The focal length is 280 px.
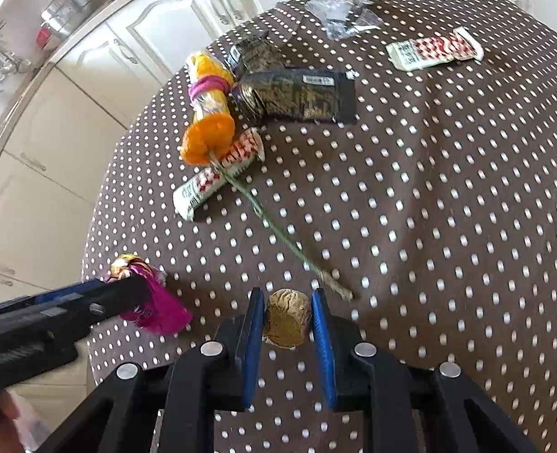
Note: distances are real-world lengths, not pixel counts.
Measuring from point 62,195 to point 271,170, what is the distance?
3.819ft

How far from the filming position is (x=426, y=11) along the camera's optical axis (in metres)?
0.192

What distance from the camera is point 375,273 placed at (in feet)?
0.438

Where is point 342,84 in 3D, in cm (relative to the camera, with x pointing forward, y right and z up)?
(18.5, 4.7, 10.6)

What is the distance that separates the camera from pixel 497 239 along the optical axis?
11.3 cm

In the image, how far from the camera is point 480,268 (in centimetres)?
11.3

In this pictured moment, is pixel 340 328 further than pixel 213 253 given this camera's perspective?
No

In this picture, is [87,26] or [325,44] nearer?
[325,44]

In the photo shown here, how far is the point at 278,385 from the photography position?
0.431ft

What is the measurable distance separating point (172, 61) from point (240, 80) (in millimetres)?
862

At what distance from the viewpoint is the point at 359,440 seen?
10.5cm

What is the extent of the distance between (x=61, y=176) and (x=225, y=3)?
91.8cm

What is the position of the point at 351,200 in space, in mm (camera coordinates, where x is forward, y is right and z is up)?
(153, 41, 15)

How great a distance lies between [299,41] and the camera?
22.3 centimetres

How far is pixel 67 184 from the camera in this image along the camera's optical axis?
0.929 metres

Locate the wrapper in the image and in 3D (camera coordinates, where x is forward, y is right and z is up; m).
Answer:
(160,313), at (0.152, -0.072, -0.052)

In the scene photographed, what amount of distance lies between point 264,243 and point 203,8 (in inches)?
32.24

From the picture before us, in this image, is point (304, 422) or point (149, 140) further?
point (149, 140)
